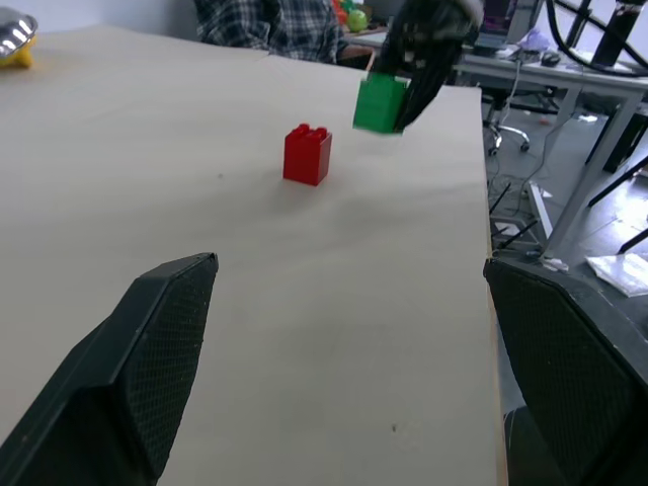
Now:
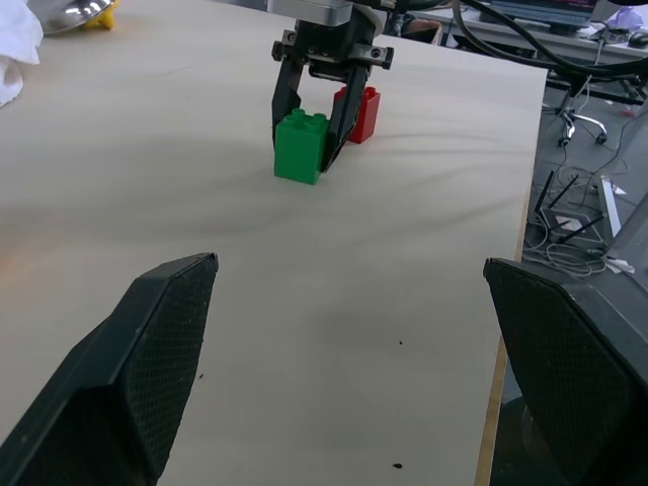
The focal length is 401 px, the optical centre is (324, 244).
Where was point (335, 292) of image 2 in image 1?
[309, 360]
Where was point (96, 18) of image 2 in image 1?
[11, 57]
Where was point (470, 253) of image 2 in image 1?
[440, 296]
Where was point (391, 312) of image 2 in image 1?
[371, 377]
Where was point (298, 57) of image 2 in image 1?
moved
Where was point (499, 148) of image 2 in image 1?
[449, 176]
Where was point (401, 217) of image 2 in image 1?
[365, 262]
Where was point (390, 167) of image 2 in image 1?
[346, 206]
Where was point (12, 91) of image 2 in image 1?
out of view
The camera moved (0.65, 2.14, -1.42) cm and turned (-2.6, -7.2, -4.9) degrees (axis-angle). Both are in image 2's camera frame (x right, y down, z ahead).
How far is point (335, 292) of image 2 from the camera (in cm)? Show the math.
Match in image 1: (309, 360)
Lens distortion: small
With the camera's turn undone = (309, 360) rotated by (2.6, 7.2, 4.9) degrees = (350, 341)
Shift in y = 341 - 292 = 49 px
Pixels from centre = 341 - 244 = 97 px
Depth = (focal length × move down - pixels from centre × move ahead) / shift = (401 × 2.14 - 97 × (-1.42)) / 49 = (858.14 - (-137.74)) / 49 = 995.88 / 49 = 20.3 cm
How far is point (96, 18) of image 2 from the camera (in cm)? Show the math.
Match in image 1: (11, 57)
Lens distortion: small
With the camera's turn undone = (11, 57) rotated by (2.6, 7.2, 4.9) degrees = (96, 28)
Shift in y = 28 - 18 = 10 px
Pixels from centre = 28 - 244 = -216 px
Depth = (focal length × move down - pixels from centre × move ahead) / shift = (401 × 2.14 - (-216) × (-1.42)) / 10 = (858.14 - 306.72) / 10 = 551.42 / 10 = 55.1 cm
